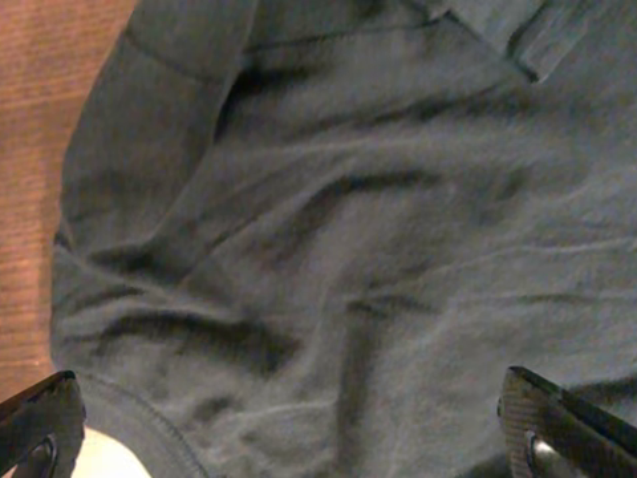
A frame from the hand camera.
**Question:** Say the depth of the point at (262, 388). No need to be exact.
**Answer:** ~177 millimeters.

**Question:** camera to the point at (45, 157) longer than camera to the point at (603, 444)? (Y/N)
**Answer:** Y.

**Question:** Tell me how far into the scene the point at (226, 59) sits, measured from the camera. No need to be exact.
**Answer:** ~151 millimeters.

**Question:** Guess how far the point at (53, 290) is from the lens. No need to be exact.
**Answer:** ~169 millimeters.

